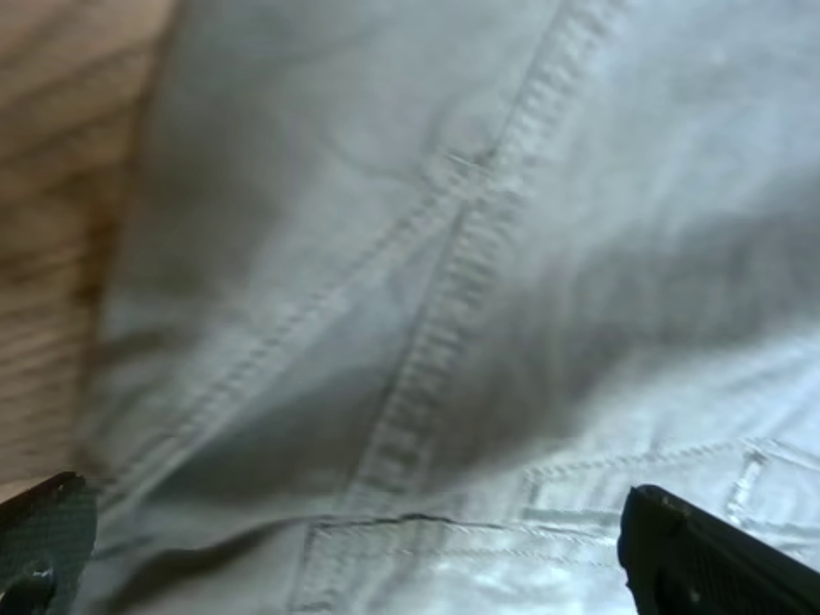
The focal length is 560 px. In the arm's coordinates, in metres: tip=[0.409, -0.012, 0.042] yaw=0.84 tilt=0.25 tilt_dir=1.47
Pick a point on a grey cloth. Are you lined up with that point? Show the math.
Grey cloth: at (508, 279)
Spot straight below the gripper: (319, 384)
Gap right in the picture ≈ 0.050 m
Gap up in the picture ≈ 0.026 m
Picture right, in the arm's axes = (cos(yaw), sin(yaw)) = (cos(0.84), sin(0.84)) = (0.667, 0.745)
Picture up, in the arm's axes = (-sin(yaw), cos(yaw)) = (-0.745, 0.667)
Move = gap right · picture right + gap up · picture up = 0.050 · (0.667, 0.745) + 0.026 · (-0.745, 0.667) = (0.014, 0.055) m
New position = tip + move = (0.409, -0.012) + (0.014, 0.055) = (0.423, 0.043) m
Length of the move = √(0.014² + 0.055²) = 0.057 m
Lined up (within 0.02 m)? 0.057 ≥ 0.02, so no
